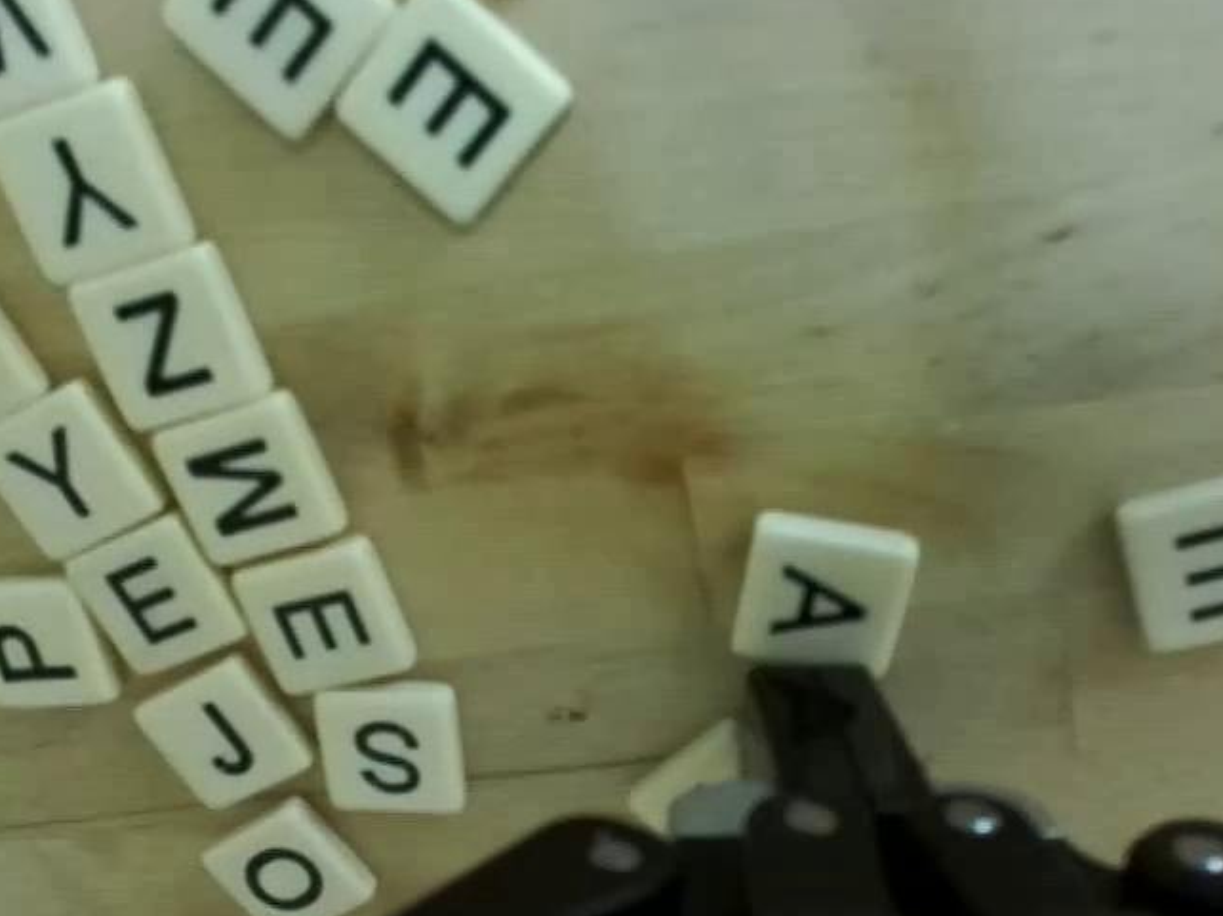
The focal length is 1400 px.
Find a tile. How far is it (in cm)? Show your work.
Location: (823, 583)
Opposite edges: (741, 583), (905, 609)
Size in the image = √((905 − 741)² + (609 − 583)²) = 166 px
True size ≈ 2.0 cm
Depth = focal length × true size / size in the image = 1400 × 2.0 / 166 = 16.9 cm
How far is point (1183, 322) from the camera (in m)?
0.147
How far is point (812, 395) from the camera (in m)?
0.158
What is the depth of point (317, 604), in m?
0.177
